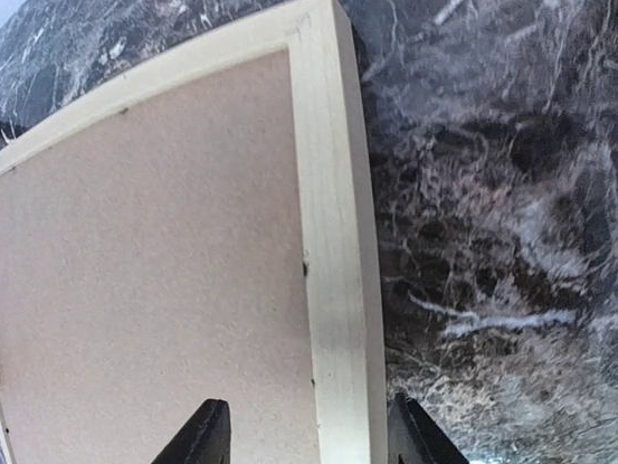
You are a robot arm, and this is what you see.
For alignment with the marble at (517, 74), how should the TCP move sideways and vertically in the tool frame?
A) right by 7.6 cm and down by 8.5 cm
B) right by 7.6 cm and up by 8.5 cm
C) left by 7.6 cm and up by 8.5 cm
D) left by 7.6 cm and down by 8.5 cm
=> B)
Moving forward 3 cm along where it's aimed, does the hand stay short of the marble at (517, 74)?
A) No
B) Yes
=> B)
